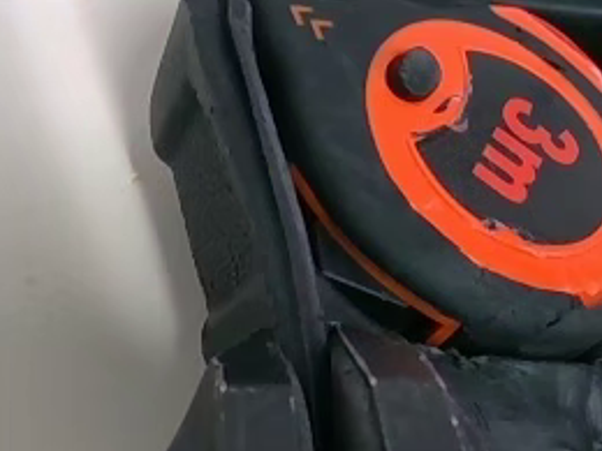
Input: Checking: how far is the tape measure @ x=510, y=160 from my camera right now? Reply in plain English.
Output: The camera's distance to the tape measure @ x=510, y=160 comes out to 12.0 centimeters.
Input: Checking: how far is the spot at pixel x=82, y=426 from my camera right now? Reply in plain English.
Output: Seen from the camera, the spot at pixel x=82, y=426 lies at a depth of 10.7 centimeters.
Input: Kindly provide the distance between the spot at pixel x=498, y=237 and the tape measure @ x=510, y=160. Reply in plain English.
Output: The estimated distance from the tape measure @ x=510, y=160 to the spot at pixel x=498, y=237 is 1.3 centimeters.
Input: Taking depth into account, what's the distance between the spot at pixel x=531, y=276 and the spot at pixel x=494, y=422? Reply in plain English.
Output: The straight-line distance between the spot at pixel x=531, y=276 and the spot at pixel x=494, y=422 is 1.8 centimeters.
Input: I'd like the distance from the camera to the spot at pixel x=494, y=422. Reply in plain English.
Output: Looking through the camera, the spot at pixel x=494, y=422 is about 10.7 centimeters away.
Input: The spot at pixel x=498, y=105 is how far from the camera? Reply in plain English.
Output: Measured from the camera, the spot at pixel x=498, y=105 is 12.4 centimeters away.
